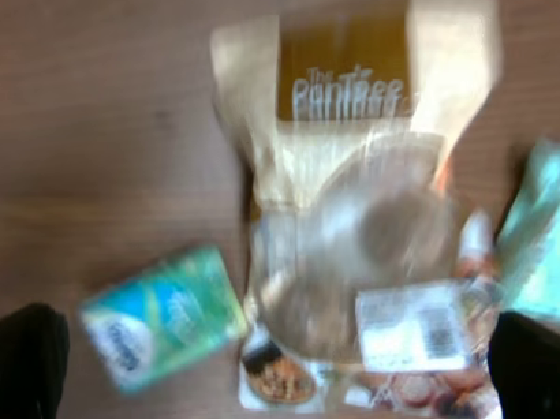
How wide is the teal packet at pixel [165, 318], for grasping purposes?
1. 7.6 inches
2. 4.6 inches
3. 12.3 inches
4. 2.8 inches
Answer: 4.
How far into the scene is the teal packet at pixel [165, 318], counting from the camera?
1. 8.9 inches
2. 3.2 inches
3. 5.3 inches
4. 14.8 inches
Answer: 1.
